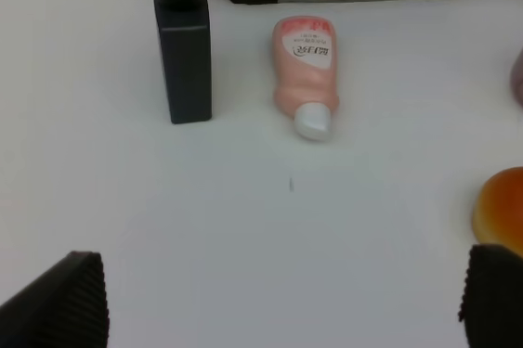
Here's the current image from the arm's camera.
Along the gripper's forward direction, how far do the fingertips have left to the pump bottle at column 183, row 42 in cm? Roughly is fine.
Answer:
27 cm
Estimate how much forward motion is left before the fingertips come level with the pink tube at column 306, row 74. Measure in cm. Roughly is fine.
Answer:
32 cm
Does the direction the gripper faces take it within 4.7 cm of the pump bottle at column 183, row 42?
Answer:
no
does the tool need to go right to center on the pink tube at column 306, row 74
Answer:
yes
